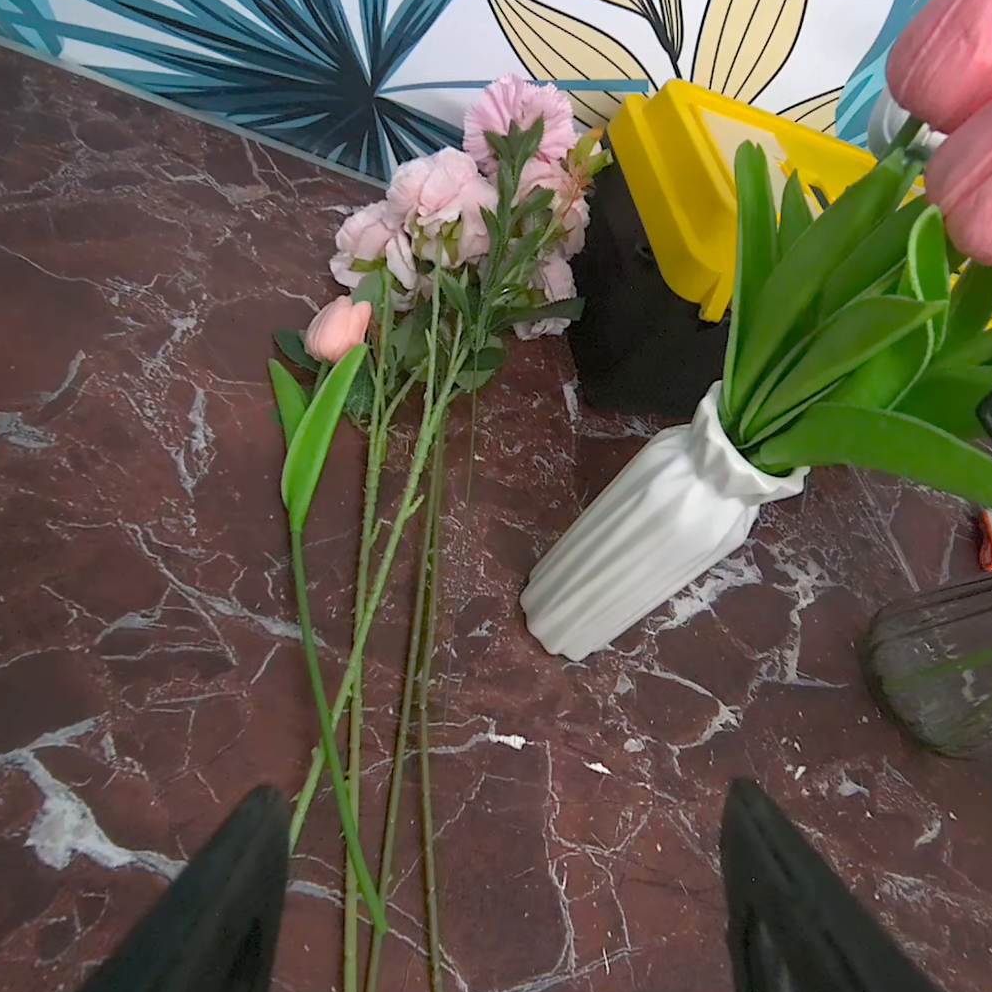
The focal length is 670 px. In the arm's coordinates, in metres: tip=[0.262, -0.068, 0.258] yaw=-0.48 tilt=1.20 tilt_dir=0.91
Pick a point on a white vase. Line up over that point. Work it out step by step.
White vase: pixel (673, 514)
Spot straight below the gripper: (237, 943)
Gap right in the image: about 0.131 m
Gap up in the image: about 0.138 m
Image right, in the arm's axes = (cos(yaw), sin(yaw)) = (cos(-0.48), sin(-0.48)) = (0.887, -0.462)
Image up, in the arm's axes = (-sin(yaw), cos(yaw)) = (0.462, 0.887)
Move = gap right * image right + gap up * image up = 0.131 * (0.887, -0.462) + 0.138 * (0.462, 0.887) = (0.180, 0.062) m
Goal = tip + move = (0.262, -0.068) + (0.180, 0.062) = (0.442, -0.006) m
Distance to move = sqrt(0.180^2 + 0.062^2) = 0.190 m
Lined up already (within 0.02 m)? 0.190 >= 0.02, so no
